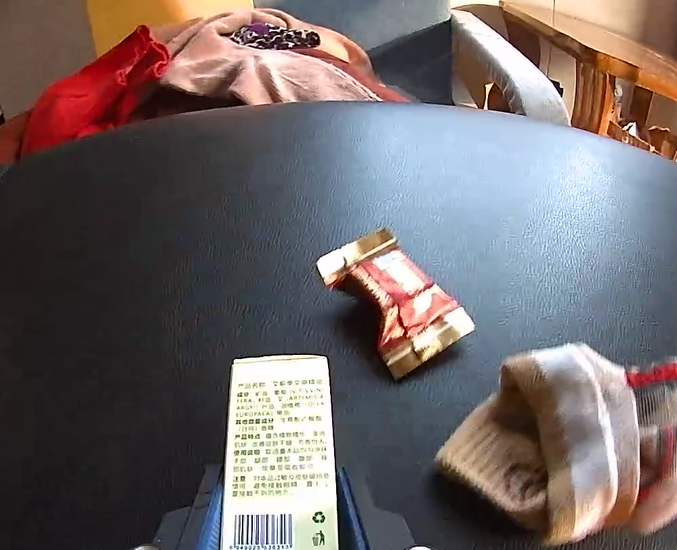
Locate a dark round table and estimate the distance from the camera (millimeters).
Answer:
(160, 246), 219 millimeters

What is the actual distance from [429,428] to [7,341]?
0.221 metres

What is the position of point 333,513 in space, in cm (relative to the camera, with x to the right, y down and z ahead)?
(0.0, 5.9, 9.1)

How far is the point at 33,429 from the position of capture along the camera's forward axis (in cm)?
13.9

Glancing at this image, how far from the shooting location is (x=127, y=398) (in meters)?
0.151

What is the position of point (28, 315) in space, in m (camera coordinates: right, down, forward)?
(-0.175, 0.014, 0.190)

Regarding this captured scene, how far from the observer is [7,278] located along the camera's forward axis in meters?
0.216

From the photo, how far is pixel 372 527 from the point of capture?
0.081 meters

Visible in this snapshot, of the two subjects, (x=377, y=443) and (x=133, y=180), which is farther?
(x=133, y=180)

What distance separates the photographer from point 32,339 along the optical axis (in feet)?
0.581

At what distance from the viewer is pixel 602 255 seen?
20.5 centimetres

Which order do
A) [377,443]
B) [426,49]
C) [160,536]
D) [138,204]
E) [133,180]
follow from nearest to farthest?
[160,536], [377,443], [138,204], [133,180], [426,49]

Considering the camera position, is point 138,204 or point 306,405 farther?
point 138,204

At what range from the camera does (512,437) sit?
0.123 meters

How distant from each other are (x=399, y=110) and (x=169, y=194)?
19.1 centimetres

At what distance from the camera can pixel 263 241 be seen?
21.3cm

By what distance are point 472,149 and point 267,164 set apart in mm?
142

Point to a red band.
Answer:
[673,376]

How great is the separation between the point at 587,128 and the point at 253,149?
0.656m
